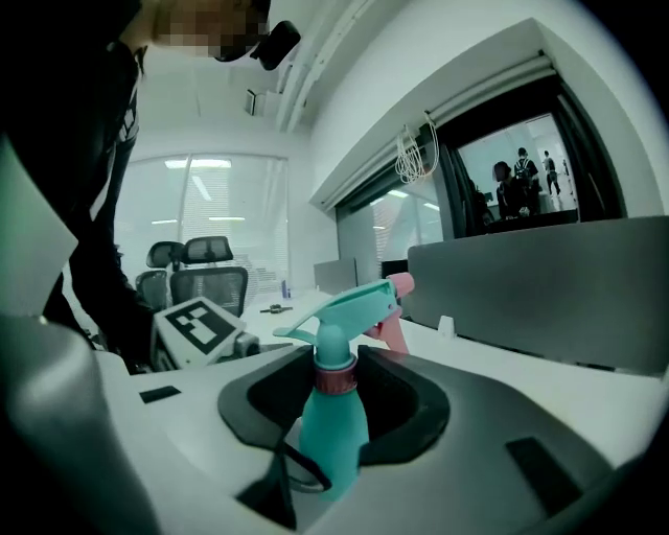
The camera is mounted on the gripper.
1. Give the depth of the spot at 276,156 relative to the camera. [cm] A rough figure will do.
Its depth is about 159 cm.
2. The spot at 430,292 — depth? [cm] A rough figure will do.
It's roughly 40 cm from the lens.
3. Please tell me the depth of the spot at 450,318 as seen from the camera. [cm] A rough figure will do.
About 34 cm.
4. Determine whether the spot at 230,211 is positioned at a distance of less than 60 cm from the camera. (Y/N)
N
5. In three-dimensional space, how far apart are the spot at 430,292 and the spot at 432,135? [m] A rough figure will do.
It comes to 0.86 m.
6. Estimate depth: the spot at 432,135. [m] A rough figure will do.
It's 0.62 m away.
